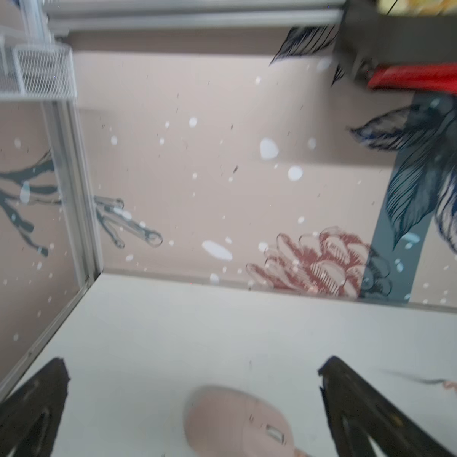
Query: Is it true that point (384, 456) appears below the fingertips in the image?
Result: Yes.
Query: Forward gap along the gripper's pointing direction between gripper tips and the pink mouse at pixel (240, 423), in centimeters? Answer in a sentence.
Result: Along the gripper's pointing direction, the pink mouse at pixel (240, 423) lies ahead of the fingertips by 8.2 cm.
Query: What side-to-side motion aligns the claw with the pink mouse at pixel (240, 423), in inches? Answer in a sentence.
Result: The off-center distance of the pink mouse at pixel (240, 423) from the gripper centerline is 1.9 in right.
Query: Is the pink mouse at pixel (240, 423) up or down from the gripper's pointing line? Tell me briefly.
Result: It's down in the gripper's frame.
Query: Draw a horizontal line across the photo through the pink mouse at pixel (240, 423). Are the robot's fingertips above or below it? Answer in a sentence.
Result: In the photo, the robot's fingertips are above the pink mouse at pixel (240, 423).
